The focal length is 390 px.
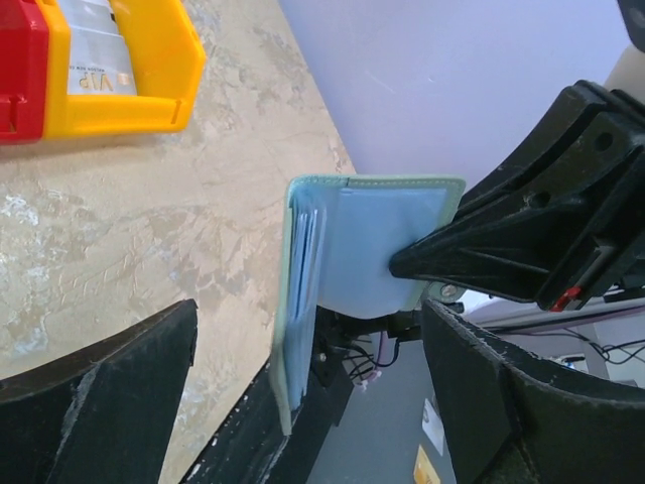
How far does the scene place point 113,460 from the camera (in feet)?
0.29

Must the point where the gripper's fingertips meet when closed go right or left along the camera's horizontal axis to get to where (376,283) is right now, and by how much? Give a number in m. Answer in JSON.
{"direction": "right", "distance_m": 0.034}

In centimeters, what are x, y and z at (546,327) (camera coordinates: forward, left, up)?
(70.5, -39.4, -14.8)

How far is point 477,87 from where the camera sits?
597 millimetres

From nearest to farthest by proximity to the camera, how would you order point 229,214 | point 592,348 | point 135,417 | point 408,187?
1. point 135,417
2. point 408,187
3. point 229,214
4. point 592,348

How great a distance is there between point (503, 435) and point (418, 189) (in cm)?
12.2

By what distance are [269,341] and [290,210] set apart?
26.6cm

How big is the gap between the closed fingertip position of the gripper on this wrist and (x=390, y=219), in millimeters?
69

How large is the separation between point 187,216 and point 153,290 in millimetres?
79

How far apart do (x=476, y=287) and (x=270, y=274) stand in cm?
25.9

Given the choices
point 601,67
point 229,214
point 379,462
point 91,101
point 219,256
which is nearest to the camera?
point 91,101

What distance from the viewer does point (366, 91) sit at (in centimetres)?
65.4

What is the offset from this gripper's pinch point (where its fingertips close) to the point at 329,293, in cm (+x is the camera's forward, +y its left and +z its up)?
(6.2, -0.8, -0.2)

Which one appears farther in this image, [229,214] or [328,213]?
[229,214]

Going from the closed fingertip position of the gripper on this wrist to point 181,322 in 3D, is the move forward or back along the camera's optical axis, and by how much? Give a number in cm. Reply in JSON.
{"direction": "back", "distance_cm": 1.9}

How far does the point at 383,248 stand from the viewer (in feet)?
0.67

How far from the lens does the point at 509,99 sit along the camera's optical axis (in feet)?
1.93

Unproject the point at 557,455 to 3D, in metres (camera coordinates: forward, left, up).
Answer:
(0.062, -0.037, -0.034)

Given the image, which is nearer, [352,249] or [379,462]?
[352,249]

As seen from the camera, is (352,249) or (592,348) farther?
(592,348)

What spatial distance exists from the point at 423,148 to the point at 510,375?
0.63m

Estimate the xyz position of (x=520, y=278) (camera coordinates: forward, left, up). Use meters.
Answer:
(0.214, -0.105, -0.018)

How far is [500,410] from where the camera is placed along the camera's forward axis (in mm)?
82

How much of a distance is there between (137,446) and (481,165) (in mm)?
652

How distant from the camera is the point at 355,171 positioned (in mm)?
705

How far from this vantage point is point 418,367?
0.68 m

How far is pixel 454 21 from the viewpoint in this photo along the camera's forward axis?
1.862 ft
